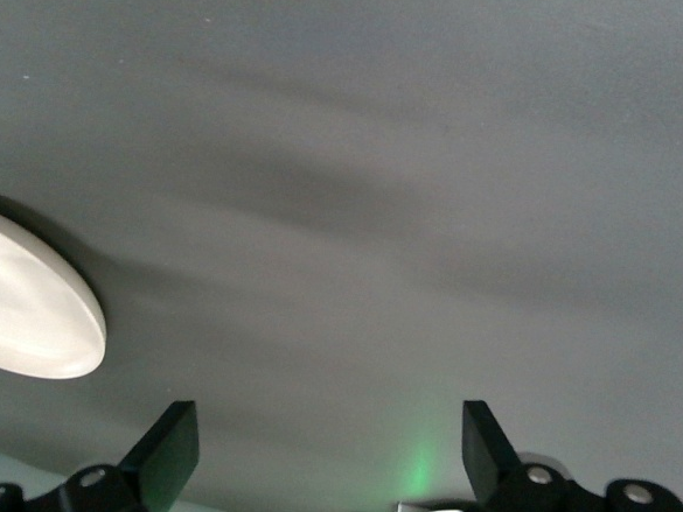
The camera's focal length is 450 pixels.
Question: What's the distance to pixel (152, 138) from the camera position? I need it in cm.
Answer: 24.5 centimeters

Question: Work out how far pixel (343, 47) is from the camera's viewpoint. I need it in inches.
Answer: 7.7 inches

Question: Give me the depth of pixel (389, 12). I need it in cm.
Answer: 18.3 centimeters

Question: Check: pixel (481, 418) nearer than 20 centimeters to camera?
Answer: Yes

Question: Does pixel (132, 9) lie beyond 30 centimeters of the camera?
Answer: No

